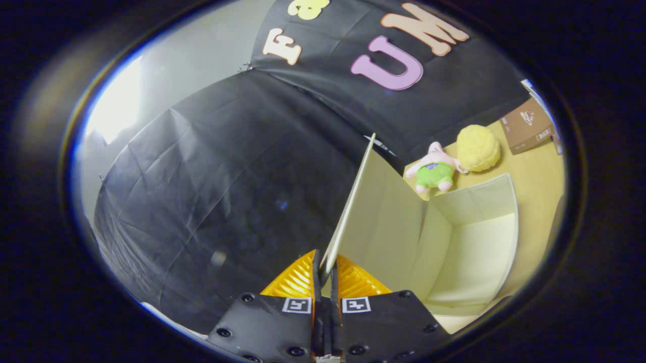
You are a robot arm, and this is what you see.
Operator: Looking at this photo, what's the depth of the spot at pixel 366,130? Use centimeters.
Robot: Seen from the camera, the spot at pixel 366,130 lies at a depth of 94.6 cm.
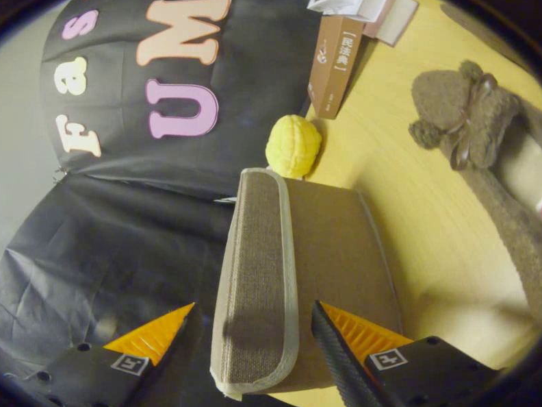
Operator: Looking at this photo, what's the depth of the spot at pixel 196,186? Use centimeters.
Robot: Seen from the camera, the spot at pixel 196,186 lies at a depth of 112.8 cm.
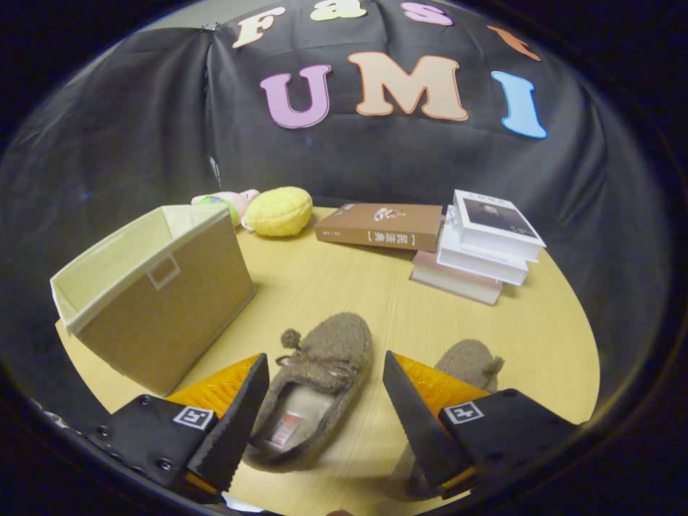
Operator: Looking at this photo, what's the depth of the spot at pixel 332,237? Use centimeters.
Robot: Seen from the camera, the spot at pixel 332,237 lies at a depth of 51.9 cm.
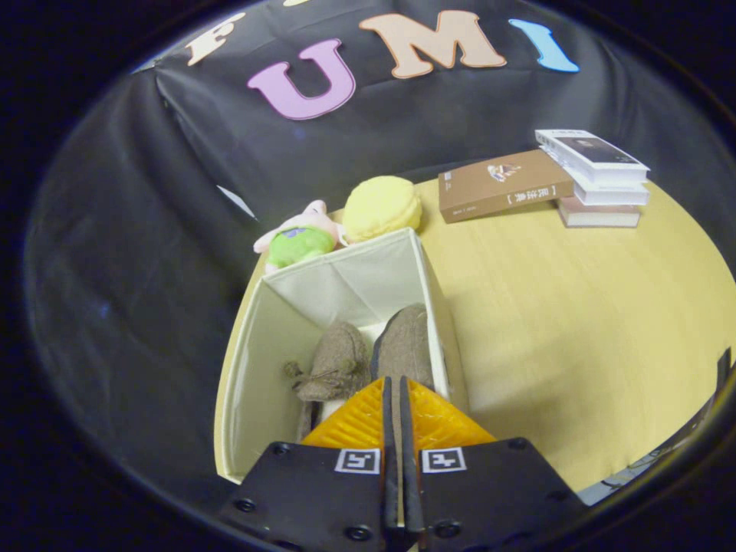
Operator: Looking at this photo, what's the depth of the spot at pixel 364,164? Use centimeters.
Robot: Seen from the camera, the spot at pixel 364,164 lies at a depth of 73.8 cm.
